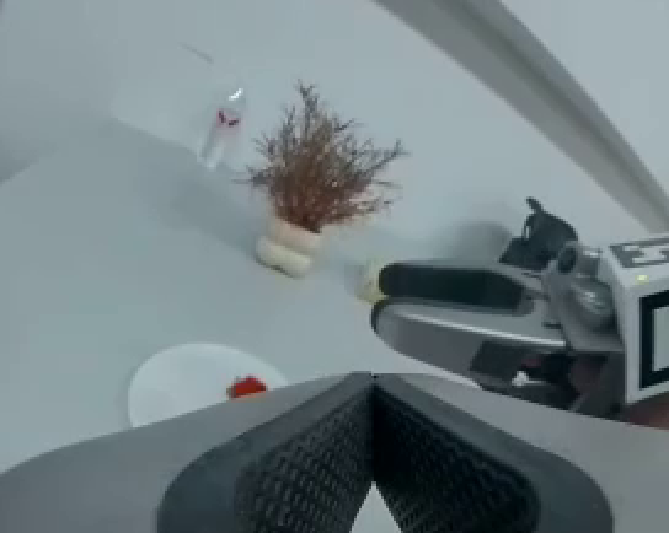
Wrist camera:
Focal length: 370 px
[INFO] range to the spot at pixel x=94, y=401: 0.258m.
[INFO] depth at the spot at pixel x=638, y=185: 1.536m.
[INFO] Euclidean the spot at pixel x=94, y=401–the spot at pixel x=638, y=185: 2.216m.
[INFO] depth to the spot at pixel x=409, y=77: 0.951m.
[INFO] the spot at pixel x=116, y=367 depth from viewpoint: 0.296m.
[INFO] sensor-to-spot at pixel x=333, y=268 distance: 0.698m.
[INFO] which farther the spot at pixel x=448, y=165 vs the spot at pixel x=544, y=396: The spot at pixel x=448, y=165.
